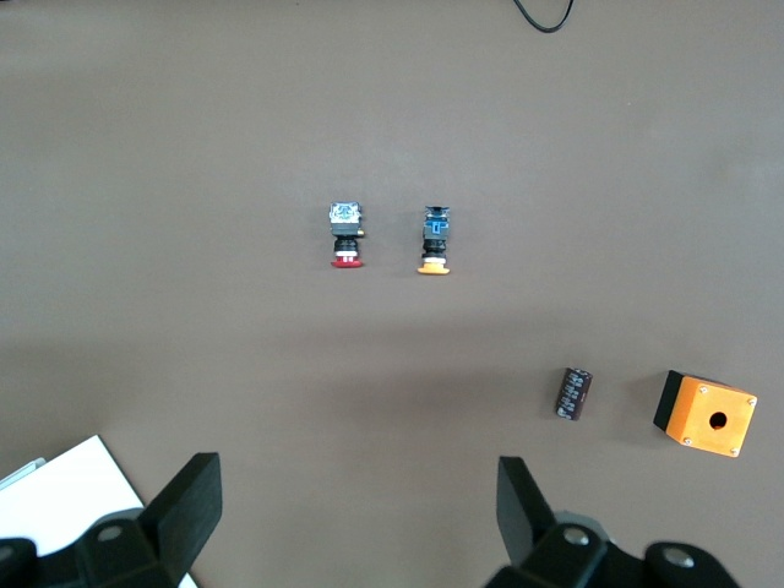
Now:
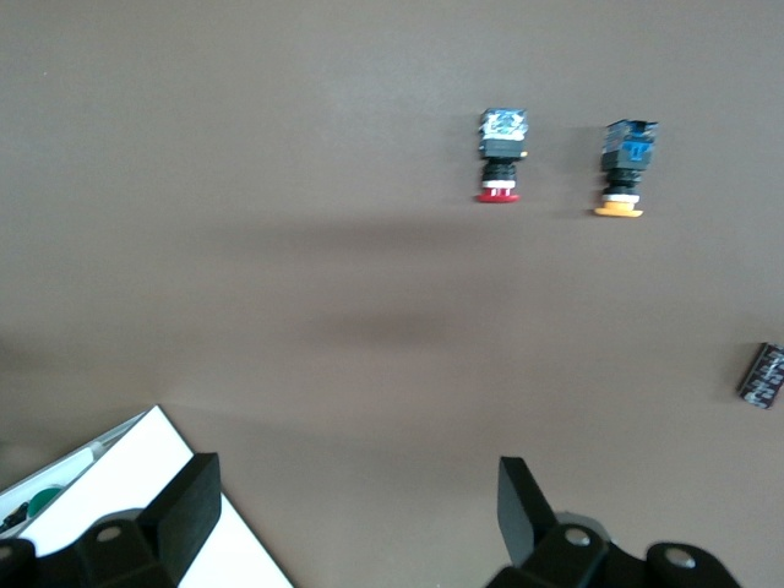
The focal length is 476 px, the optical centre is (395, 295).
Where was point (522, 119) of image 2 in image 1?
[356, 208]
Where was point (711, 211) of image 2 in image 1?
[509, 268]
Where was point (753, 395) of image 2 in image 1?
[562, 409]
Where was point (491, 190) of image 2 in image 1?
[342, 258]
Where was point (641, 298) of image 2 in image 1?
[467, 335]
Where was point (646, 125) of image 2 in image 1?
[441, 209]
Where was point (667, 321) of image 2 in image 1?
[490, 353]
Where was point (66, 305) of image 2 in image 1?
[32, 355]
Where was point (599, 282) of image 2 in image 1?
[434, 324]
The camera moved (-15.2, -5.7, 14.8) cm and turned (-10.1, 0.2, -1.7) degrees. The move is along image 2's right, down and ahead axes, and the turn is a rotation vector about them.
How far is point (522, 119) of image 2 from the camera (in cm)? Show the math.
Match in image 1: (356, 208)
Lens distortion: small
Without the rotation = (356, 208) rotated by (10.1, -0.2, 1.7) degrees = (356, 116)
Disparity in x = 356 − 522 = -166 px
Pixels from centre = 356 − 395 = -39 px
Depth = (focal length × move right − pixels from centre × move ahead) / disparity = (476 × (-15.2) − (-39) × 14.8) / (-166) = (-7235.2 − (-577.2)) / (-166) = -6658 / (-166) = 40.1 cm
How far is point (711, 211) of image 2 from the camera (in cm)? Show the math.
Match in image 1: (509, 268)
Lens distortion: small
Without the rotation = (509, 268) rotated by (10.1, -0.2, 1.7) degrees = (512, 186)
Disparity in x = 512 − 711 = -199 px
Pixels from centre = 512 − 395 = 117 px
Depth = (focal length × move right − pixels from centre × move ahead) / disparity = (476 × (-15.2) − 117 × 14.8) / (-199) = (-7235.2 − 1731.6) / (-199) = -8966.8 / (-199) = 45.1 cm
